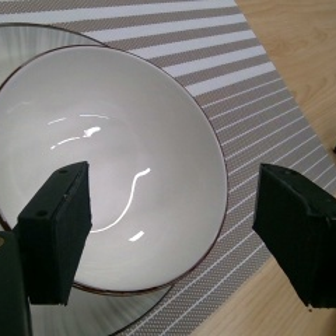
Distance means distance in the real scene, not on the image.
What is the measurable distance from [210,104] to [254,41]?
12.9 cm

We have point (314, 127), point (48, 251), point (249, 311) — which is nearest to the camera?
point (48, 251)

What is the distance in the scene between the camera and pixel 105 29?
0.249 metres

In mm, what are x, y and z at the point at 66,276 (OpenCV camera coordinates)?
(-26, 28, 75)

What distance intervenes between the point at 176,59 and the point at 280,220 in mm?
225

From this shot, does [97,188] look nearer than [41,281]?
No

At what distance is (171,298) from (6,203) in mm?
119

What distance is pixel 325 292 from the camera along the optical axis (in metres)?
0.075

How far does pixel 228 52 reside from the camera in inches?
12.80

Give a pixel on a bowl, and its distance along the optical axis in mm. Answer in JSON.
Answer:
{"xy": [105, 164], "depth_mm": 197}

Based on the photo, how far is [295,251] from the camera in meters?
0.082

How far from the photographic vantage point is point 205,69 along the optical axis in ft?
0.973

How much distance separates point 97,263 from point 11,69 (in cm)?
12.9

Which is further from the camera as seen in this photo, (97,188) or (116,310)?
(97,188)

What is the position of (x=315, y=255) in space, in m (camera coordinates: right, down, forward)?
(0.034, 0.020, 0.073)

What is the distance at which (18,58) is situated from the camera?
18.2 cm

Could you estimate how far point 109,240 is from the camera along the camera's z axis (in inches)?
7.12

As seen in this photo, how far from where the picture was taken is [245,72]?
1.077 feet
